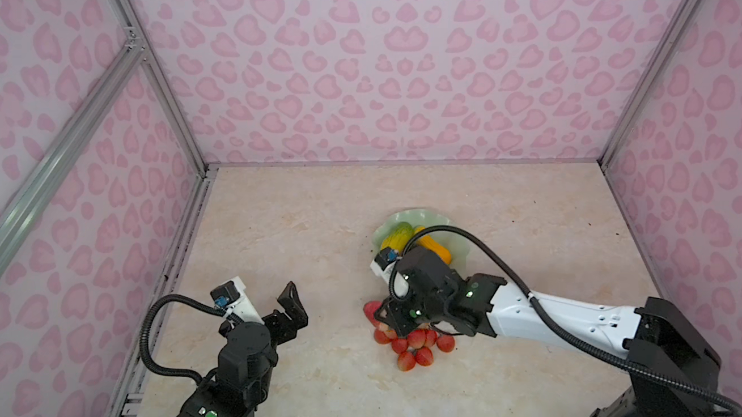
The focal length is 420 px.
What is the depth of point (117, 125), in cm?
90.7
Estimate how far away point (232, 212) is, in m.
1.138
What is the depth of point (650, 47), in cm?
100.2
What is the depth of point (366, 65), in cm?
103.3
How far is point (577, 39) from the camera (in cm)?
98.4
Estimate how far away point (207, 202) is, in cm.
116.4
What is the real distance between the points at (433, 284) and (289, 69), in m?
0.672
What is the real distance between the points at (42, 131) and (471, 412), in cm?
91.2
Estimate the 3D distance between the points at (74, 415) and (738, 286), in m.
1.283
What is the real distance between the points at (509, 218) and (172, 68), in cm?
92.0
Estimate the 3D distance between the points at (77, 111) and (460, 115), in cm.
85.5
